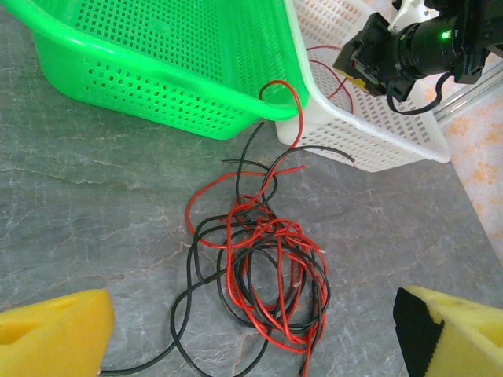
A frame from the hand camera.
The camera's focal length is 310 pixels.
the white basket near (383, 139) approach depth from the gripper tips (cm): 26.6
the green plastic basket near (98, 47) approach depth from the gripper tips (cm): 14.6
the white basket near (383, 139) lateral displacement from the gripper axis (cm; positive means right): 14.5
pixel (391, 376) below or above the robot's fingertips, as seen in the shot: below
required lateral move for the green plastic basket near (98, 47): left
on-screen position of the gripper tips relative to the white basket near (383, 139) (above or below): below
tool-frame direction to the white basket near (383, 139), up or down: down
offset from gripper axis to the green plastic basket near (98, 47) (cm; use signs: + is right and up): [-9.9, 6.8]
